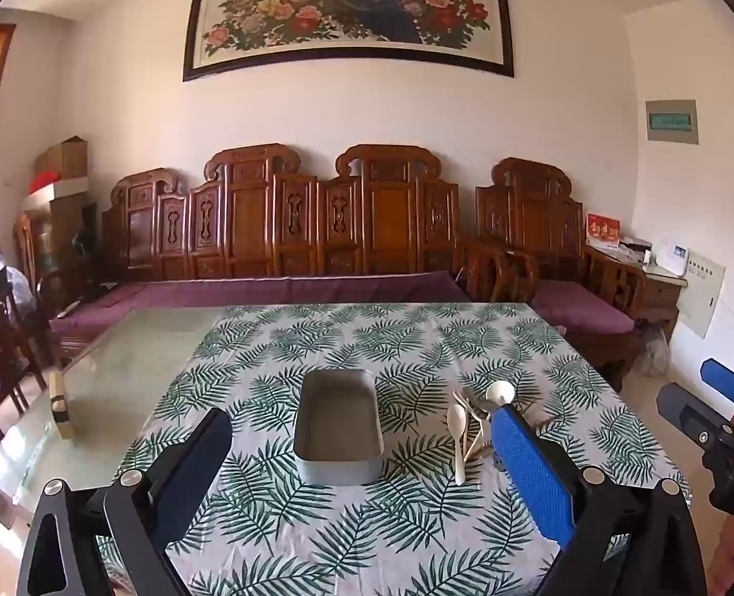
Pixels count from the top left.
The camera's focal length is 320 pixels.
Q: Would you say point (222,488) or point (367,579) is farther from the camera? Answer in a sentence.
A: I think point (222,488).
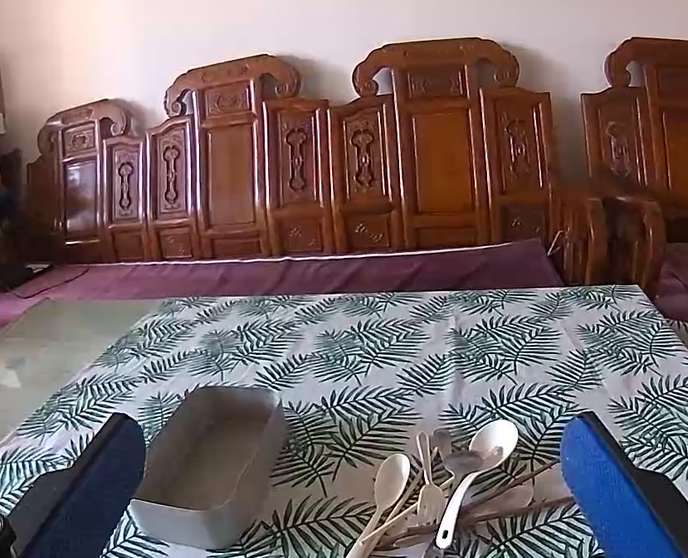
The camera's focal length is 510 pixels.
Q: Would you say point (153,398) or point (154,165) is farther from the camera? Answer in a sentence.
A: I think point (154,165).
